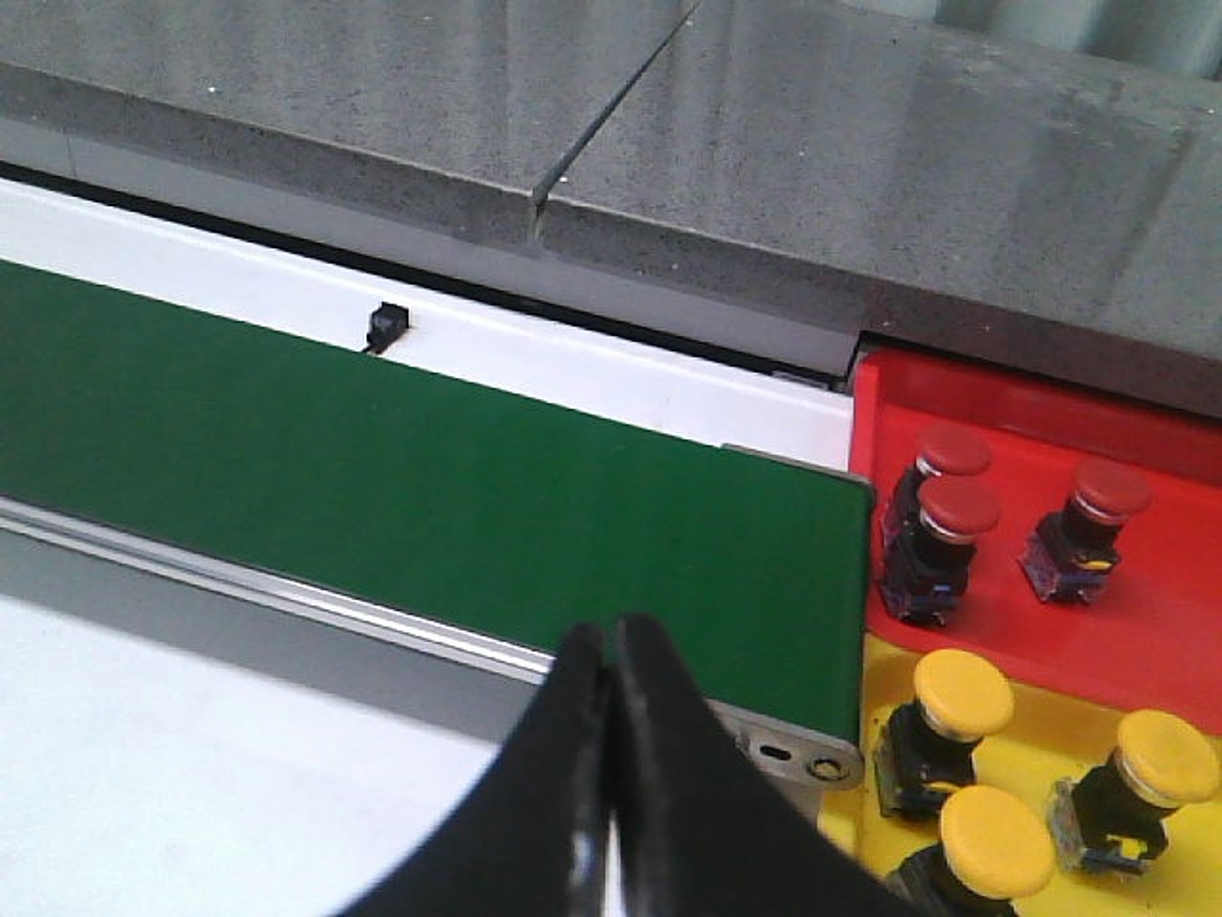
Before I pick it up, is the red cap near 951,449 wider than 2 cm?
yes
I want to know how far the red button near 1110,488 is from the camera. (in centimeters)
roughly 46.5 cm
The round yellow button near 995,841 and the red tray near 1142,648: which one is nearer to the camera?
the round yellow button
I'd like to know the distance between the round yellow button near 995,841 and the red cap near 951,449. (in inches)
roughly 8.2 in
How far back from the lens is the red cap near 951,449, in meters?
roughly 0.474 m
